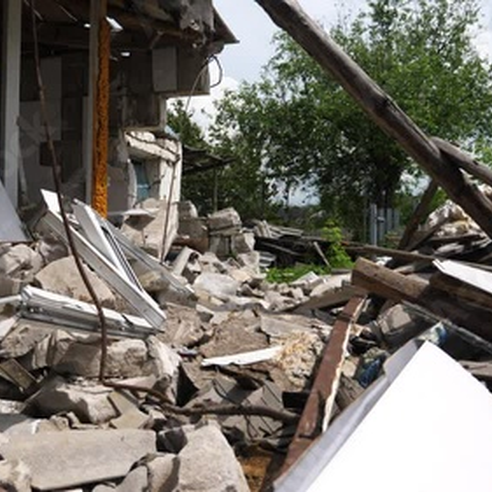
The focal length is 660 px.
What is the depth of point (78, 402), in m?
2.84
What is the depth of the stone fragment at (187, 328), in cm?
453.9
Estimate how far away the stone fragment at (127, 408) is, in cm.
284.2
